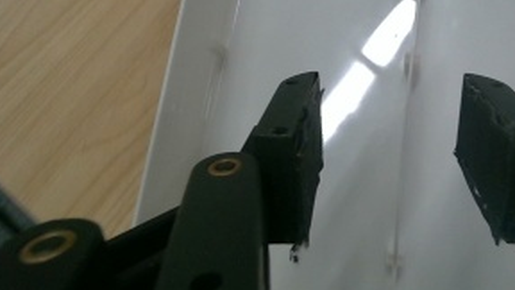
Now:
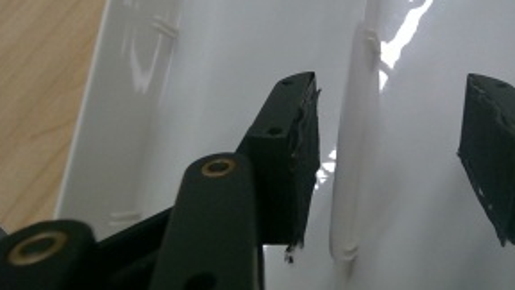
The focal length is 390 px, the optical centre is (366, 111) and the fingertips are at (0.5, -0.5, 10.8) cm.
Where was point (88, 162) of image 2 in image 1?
[155, 173]
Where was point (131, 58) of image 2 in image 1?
[190, 76]
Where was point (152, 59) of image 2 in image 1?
[206, 77]
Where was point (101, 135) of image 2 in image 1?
[165, 148]
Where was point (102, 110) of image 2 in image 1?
[167, 125]
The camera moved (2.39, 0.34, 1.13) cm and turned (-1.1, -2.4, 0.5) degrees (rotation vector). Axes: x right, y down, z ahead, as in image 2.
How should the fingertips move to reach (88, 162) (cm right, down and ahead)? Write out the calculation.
Match in image 1: (155, 173)
Lens distortion: small
With the camera's turn undone = (155, 173) rotated by (1.1, 2.4, -0.5) degrees = (177, 166)
Parallax in x = 177 − 88 = 89 px
Pixels from centre = 177 − 366 = -189 px
Depth = (focal length × move right − pixels from centre × move ahead) ÷ parallax = (390 × 2.39 − (-189) × 1.13) ÷ 89 = (932.1 − (-213.57)) ÷ 89 = 1145.67 ÷ 89 = 12.9 cm
Right of the camera = (x − centre x) × depth ÷ focal length = (88 − 366) × 12.9 ÷ 390 = -9.2 cm
Down from the camera = (y − centre y) × depth ÷ focal length = (162 − 111) × 12.9 ÷ 390 = 1.7 cm
Offset = (right, down, depth) − fingertips = (-9.2, 1.7, 12.9) − (0.5, -0.5, 10.8) = (-9.7, 2.2, 2.1) cm
Would closing now pinch that exact spot? no
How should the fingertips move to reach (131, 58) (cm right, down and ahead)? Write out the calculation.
Match in image 1: (190, 76)
Lens distortion: small
With the camera's turn undone = (190, 76) rotated by (1.1, 2.4, -0.5) degrees = (209, 71)
Parallax in x = 209 − 131 = 78 px
Pixels from centre = 209 − 366 = -157 px
Depth = (focal length × move right − pixels from centre × move ahead) ÷ parallax = (390 × 2.39 − (-157) × 1.13) ÷ 78 = (932.1 − (-177.41)) ÷ 78 = 1109.51 ÷ 78 = 14.2 cm
Right of the camera ≈ -8.7 cm
Down from the camera ≈ -2.0 cm
Offset = (right, down, depth) − fingertips = (-8.7, -2.0, 14.2) − (0.5, -0.5, 10.8) = (-9.2, -1.5, 3.4) cm
Would closing now pinch that exact spot? no
